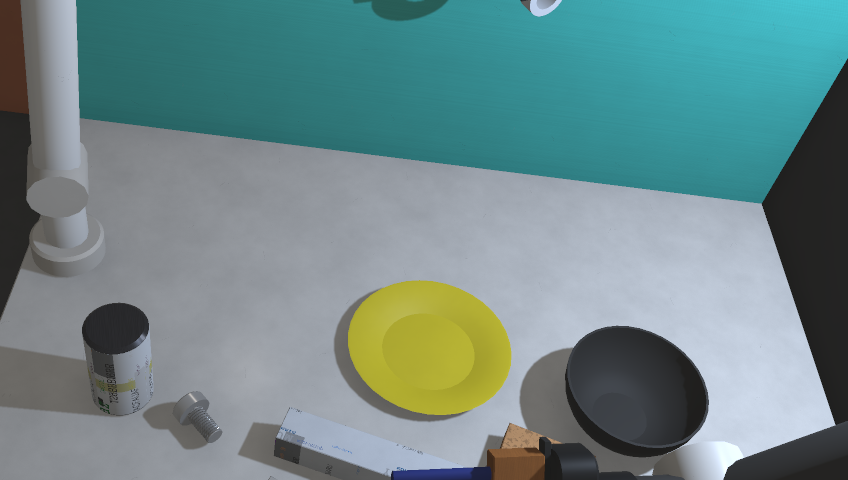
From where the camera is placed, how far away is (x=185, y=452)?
1.036 metres

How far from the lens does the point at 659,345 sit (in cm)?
116.7

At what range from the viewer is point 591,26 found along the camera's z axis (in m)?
1.244

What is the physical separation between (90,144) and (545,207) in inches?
25.40

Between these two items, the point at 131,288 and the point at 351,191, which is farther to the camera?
the point at 351,191

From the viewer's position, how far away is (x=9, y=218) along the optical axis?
2439 millimetres

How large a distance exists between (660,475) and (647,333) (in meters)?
0.373

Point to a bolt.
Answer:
(197,415)

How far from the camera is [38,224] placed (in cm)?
117.2

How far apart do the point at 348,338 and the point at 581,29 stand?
1.637 feet

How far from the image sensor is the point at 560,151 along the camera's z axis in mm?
1401

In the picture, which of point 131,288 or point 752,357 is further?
point 752,357

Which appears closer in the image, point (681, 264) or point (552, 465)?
point (552, 465)

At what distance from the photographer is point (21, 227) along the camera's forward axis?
2425 mm

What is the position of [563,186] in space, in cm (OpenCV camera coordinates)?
(20.7, -8.0, 142.9)

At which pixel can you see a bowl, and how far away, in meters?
[635,391], 1.183 meters

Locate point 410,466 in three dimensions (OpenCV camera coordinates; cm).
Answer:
(-1.4, 24.1, 102.4)

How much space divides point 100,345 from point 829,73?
3.245 feet

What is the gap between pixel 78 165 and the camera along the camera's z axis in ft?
3.550
